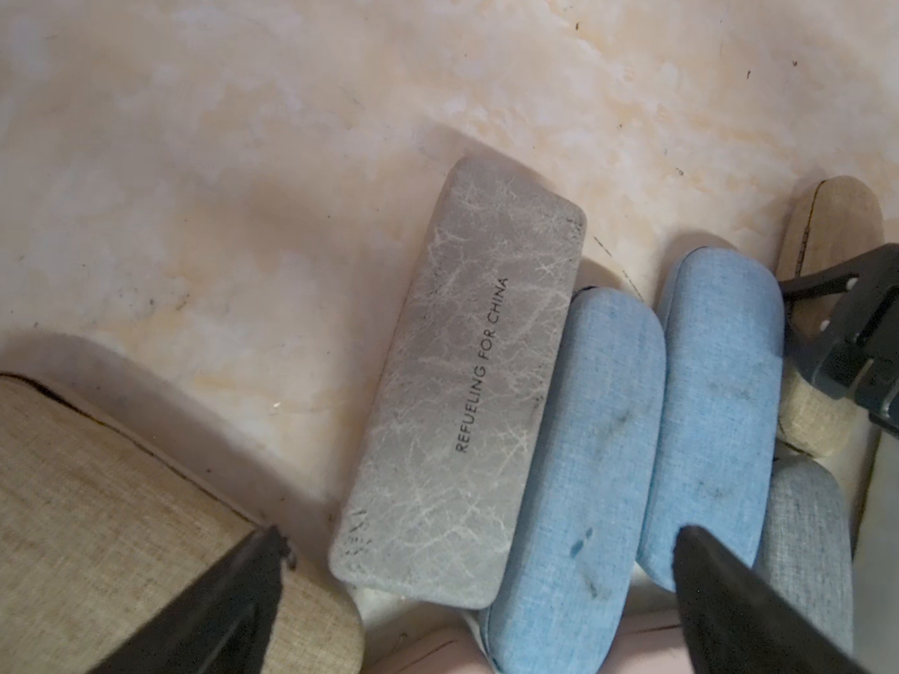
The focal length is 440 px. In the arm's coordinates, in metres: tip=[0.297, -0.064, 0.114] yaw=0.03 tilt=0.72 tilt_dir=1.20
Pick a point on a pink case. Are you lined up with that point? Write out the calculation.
Pink case: at (439, 667)
Where the gripper would land if lowered straight down: (411, 489)
Error right in the picture ≈ 0.013 m
Error up in the picture ≈ -0.061 m
Picture right, in the arm's axes = (cos(yaw), sin(yaw)) = (cos(0.03), sin(0.03)) = (1.000, 0.030)
Picture up, in the arm's axes = (-sin(yaw), cos(yaw)) = (-0.030, 1.000)
Move = error right × picture right + error up × picture up = 0.013 × (1.000, 0.030) + (-0.061) × (-0.030, 1.000) = (0.015, -0.061) m
New position = tip + move = (0.297, -0.064) + (0.015, -0.061) = (0.312, -0.125) m
Length of the move = √(0.015² + (-0.061)²) = 0.063 m
Lined up (within 0.02 m)? 0.063 ≥ 0.02, so no
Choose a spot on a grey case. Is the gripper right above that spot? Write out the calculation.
Grey case: at (422, 542)
Where the gripper would land if lowered straight down: (411, 489)
Error right in the picture ≈ 0.004 m
Error up in the picture ≈ -0.017 m
Picture right, in the arm's axes = (cos(yaw), sin(yaw)) = (cos(0.03), sin(0.03)) = (1.000, 0.030)
Picture up, in the arm's axes = (-sin(yaw), cos(yaw)) = (-0.030, 1.000)
Move = error right × picture right + error up × picture up = 0.004 × (1.000, 0.030) + (-0.017) × (-0.030, 1.000) = (0.005, -0.017) m
New position = tip + move = (0.297, -0.064) + (0.005, -0.017) = (0.302, -0.081) m
Length of the move = √(0.005² + (-0.017)²) = 0.018 m
Lined up (within 0.02 m)? 0.018 < 0.02, so yes
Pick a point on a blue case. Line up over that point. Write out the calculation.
Blue case: at (548, 623)
Where the gripper would land if lowered straight down: (411, 489)
Error right in the picture ≈ 0.054 m
Error up in the picture ≈ -0.050 m
Picture right, in the arm's axes = (cos(yaw), sin(yaw)) = (cos(0.03), sin(0.03)) = (1.000, 0.030)
Picture up, in the arm's axes = (-sin(yaw), cos(yaw)) = (-0.030, 1.000)
Move = error right × picture right + error up × picture up = 0.054 × (1.000, 0.030) + (-0.050) × (-0.030, 1.000) = (0.056, -0.048) m
New position = tip + move = (0.297, -0.064) + (0.056, -0.048) = (0.353, -0.112) m
Length of the move = √(0.056² + (-0.048)²) = 0.074 m
Lined up before the move (within 0.02 m)? 0.074 ≥ 0.02, so no
